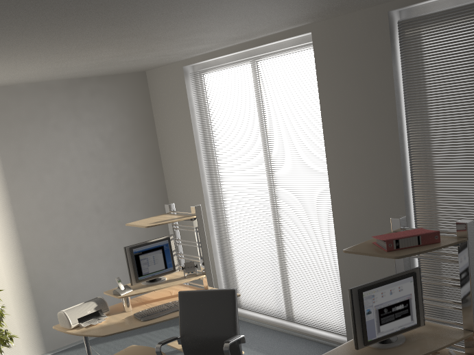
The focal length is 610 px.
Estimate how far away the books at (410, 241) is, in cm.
362.9
